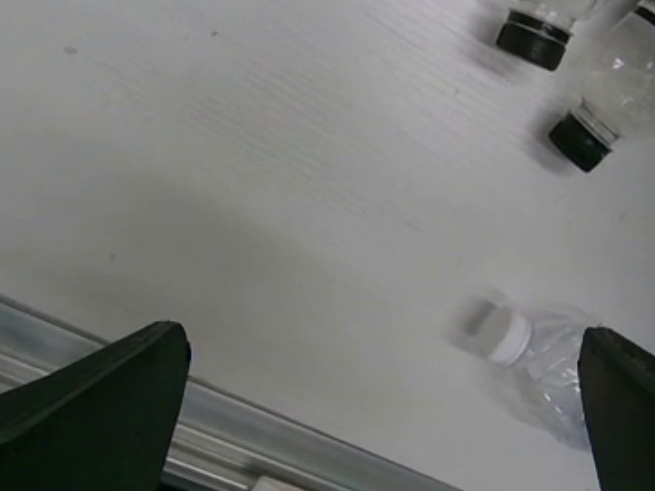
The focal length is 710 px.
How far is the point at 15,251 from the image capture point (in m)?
0.38

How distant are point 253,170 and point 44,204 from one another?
107 millimetres

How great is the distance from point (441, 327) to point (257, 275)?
0.11 m

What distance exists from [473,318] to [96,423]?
12.60 inches

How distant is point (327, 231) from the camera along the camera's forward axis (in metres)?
0.39

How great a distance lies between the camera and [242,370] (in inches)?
16.22

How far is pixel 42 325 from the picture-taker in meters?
0.40

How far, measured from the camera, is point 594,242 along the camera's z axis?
394 millimetres

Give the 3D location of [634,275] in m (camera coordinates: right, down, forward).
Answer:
(0.181, 0.018, 0.402)

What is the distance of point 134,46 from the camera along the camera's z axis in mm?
351

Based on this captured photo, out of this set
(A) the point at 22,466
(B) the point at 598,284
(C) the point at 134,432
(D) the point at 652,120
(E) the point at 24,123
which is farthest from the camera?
(B) the point at 598,284

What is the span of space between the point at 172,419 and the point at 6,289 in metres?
0.28

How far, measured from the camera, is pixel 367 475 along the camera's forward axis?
17.40 inches

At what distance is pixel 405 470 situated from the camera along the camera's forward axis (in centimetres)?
44.2

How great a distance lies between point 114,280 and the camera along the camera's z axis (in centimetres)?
39.0

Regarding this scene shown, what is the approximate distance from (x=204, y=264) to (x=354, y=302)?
8.4 cm

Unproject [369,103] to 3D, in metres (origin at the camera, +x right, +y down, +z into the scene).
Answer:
(0.022, -0.072, 0.364)

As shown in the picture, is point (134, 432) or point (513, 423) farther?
point (513, 423)

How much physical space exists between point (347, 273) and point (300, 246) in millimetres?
30

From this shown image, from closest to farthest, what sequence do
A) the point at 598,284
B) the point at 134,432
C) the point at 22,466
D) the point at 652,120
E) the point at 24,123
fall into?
the point at 22,466
the point at 134,432
the point at 652,120
the point at 24,123
the point at 598,284

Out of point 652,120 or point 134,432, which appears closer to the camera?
point 134,432

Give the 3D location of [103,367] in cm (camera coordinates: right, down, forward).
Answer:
(-3.6, 2.0, 11.7)

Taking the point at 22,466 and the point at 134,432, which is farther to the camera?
the point at 134,432
